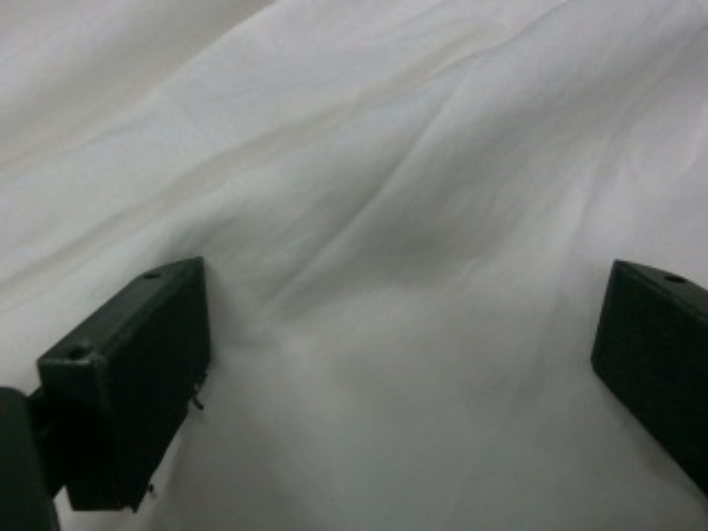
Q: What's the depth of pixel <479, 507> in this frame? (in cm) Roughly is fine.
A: Its depth is about 9 cm.
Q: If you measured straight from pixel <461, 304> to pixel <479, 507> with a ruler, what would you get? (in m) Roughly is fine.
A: approx 0.04 m
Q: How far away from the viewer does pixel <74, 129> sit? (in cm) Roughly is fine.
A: The depth is 15 cm.
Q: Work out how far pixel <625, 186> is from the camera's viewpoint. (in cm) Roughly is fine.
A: Somewhere near 14 cm.
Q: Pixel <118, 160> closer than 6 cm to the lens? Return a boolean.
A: false
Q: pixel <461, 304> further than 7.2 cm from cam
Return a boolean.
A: true
